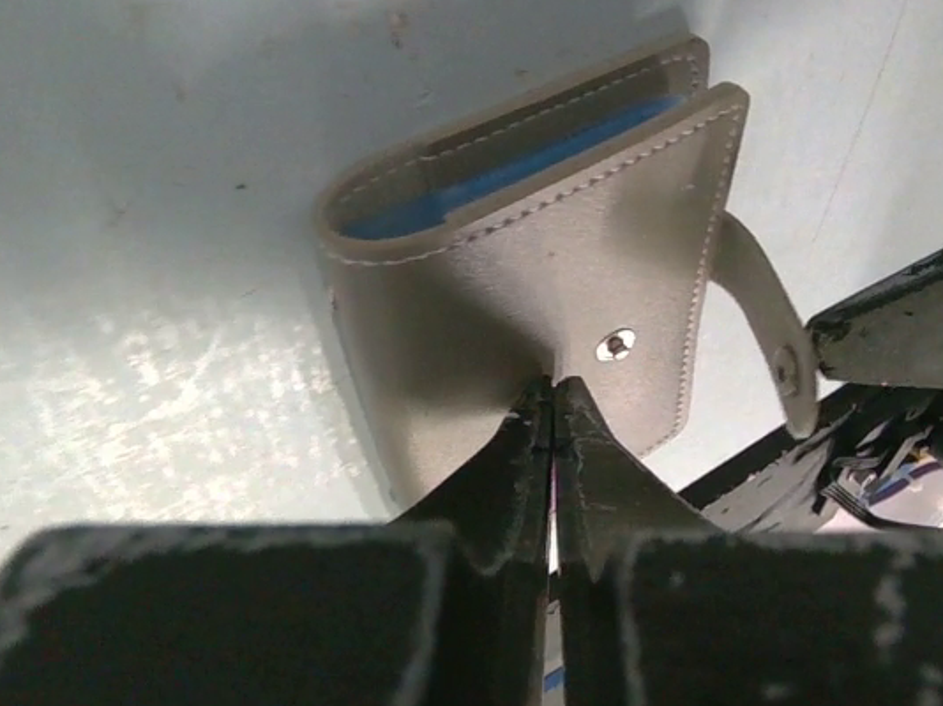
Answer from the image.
**Sideways adjustment for the wallet? Measure in centimetres. Use signs: + is right.**
-0.3

